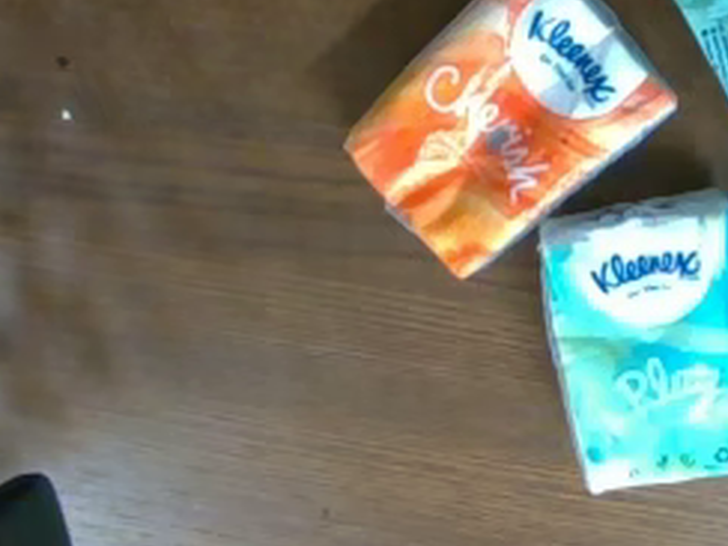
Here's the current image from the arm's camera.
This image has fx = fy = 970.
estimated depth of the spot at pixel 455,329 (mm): 293
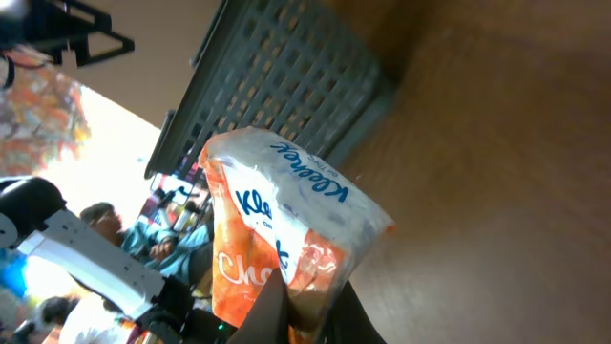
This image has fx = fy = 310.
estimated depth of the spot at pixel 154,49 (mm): 944
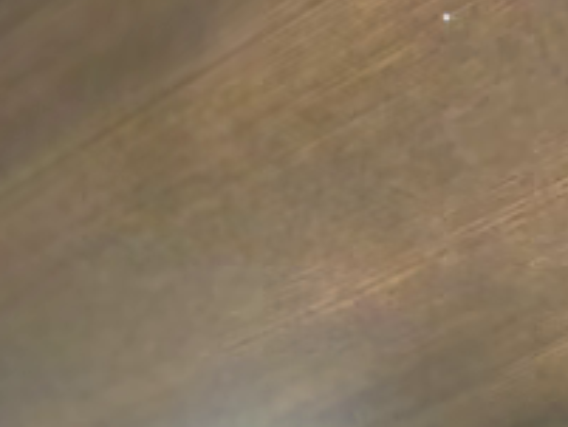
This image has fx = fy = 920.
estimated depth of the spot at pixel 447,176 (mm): 343
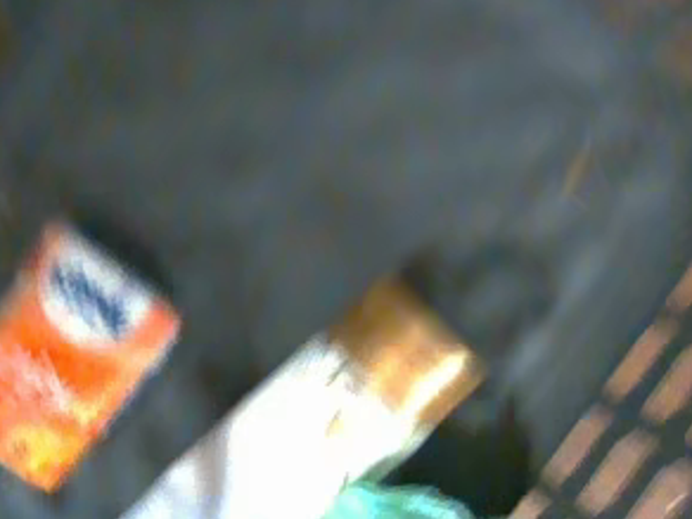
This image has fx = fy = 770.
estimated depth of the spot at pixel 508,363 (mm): 296
